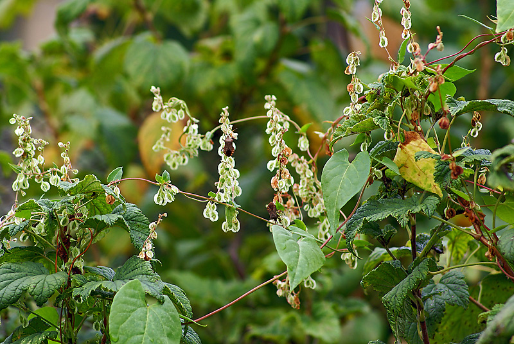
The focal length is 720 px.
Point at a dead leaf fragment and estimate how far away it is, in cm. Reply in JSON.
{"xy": [418, 167], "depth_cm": 47.8}
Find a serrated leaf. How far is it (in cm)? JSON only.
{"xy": [387, 212], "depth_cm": 47.4}
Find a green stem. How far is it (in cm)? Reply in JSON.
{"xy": [462, 266], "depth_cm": 48.8}
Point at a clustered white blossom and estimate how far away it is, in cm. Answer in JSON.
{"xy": [225, 178], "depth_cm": 49.8}
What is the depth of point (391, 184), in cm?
51.2
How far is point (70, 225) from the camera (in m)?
0.495
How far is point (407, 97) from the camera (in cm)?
49.8
